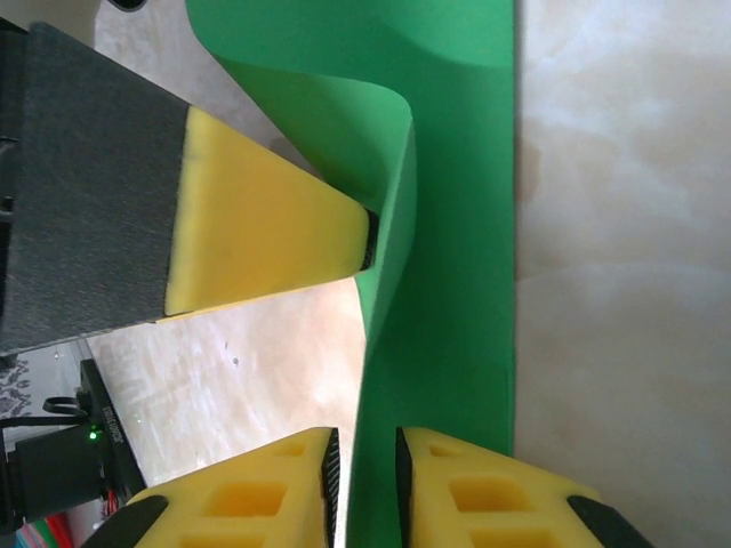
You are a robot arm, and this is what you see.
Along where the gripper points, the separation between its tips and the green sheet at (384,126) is 2.7 cm.
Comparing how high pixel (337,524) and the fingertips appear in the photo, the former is lower.
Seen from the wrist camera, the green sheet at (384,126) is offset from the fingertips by 0.3 cm right.
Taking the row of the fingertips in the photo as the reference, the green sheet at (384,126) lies above it.
